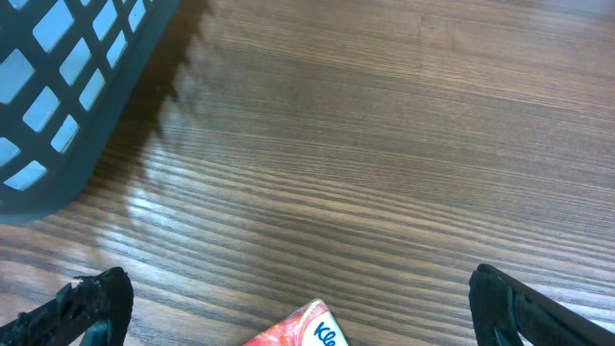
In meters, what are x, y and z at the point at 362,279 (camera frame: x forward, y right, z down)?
(0.203, 0.035, 0.069)

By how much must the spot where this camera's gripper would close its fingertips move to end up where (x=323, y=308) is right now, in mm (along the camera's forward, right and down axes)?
(72, 9, 38)

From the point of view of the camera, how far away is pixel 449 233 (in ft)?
0.731

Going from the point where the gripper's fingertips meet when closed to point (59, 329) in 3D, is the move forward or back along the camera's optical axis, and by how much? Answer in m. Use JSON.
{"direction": "back", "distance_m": 0.032}

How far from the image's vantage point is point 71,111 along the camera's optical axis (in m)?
0.178

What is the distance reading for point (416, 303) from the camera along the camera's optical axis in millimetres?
199

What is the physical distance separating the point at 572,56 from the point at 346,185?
0.300 metres

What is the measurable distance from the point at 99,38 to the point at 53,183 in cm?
9.1

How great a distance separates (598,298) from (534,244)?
0.159 feet

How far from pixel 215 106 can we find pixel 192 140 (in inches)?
1.46

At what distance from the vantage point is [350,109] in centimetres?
26.8

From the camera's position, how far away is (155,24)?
265 millimetres

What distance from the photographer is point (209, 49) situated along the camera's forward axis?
0.287m

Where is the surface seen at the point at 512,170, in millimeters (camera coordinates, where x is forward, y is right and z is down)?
(253, 167, -3)

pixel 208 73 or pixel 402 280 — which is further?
pixel 208 73

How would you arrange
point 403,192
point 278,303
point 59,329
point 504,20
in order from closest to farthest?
1. point 59,329
2. point 278,303
3. point 403,192
4. point 504,20

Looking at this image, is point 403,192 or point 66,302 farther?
point 403,192

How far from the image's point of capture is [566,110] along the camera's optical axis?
0.290 m

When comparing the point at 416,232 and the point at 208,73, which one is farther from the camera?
the point at 208,73

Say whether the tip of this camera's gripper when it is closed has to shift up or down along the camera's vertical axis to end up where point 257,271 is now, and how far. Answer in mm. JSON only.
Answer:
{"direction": "down", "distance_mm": 29}

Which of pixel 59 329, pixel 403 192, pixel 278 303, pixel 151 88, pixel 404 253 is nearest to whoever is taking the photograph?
pixel 59 329

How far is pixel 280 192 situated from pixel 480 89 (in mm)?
216

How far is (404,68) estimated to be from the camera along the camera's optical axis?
11.72 inches

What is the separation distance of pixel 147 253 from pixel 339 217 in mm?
129

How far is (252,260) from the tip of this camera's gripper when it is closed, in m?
0.116

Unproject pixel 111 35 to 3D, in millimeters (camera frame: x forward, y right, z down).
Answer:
(197, -125, -89)

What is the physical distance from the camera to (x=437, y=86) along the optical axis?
29.0cm
